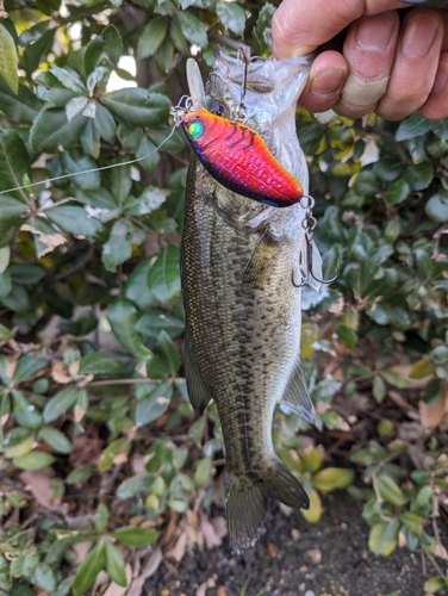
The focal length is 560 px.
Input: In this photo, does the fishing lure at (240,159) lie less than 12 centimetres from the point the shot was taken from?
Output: no
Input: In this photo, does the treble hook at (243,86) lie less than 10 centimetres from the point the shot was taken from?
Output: no
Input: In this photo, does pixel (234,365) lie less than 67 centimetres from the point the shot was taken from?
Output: yes
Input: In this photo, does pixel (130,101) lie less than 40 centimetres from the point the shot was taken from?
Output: yes
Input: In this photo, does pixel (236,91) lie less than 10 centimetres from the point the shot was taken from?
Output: no
